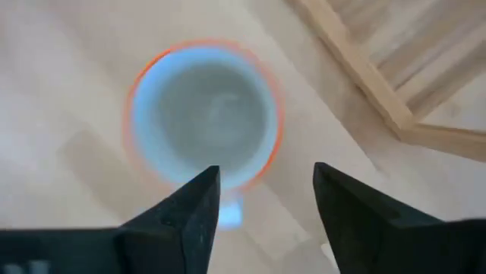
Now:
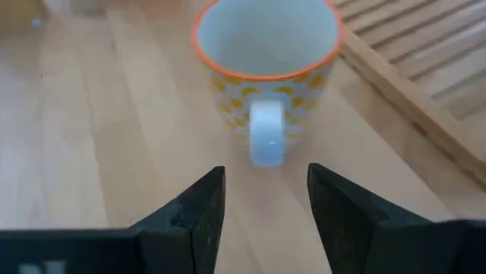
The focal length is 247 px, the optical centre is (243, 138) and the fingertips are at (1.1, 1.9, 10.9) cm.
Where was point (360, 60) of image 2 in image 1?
[308, 12]
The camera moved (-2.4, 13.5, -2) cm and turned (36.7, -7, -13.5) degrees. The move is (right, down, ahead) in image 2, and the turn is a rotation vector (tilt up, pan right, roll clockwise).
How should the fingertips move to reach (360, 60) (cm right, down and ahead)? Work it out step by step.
Same point in image 1: (308, 12)
Lens distortion: small
Corrected for the turn = (308, 12) rotated by (-36.7, 7, 13.5) degrees = (344, 199)
Shift in y = 199 - 60 = 139 px
Pixels from centre = 199 - 138 = 61 px
Depth = (focal length * move down - pixels from centre * move ahead) / shift = (247 * 13.5 - 61 * (-2)) / 139 = (3334.5 - (-122)) / 139 = 3456.5 / 139 = 24.9 cm
Right of the camera ≈ 11.9 cm
Down from the camera ≈ -7.8 cm
Offset = (right, down, depth) - fingertips = (11.9, -7.8, 24.9) - (1.1, 1.9, 10.9) = (10.8, -9.7, 14.0) cm
Would the fingertips close on that exact spot? no
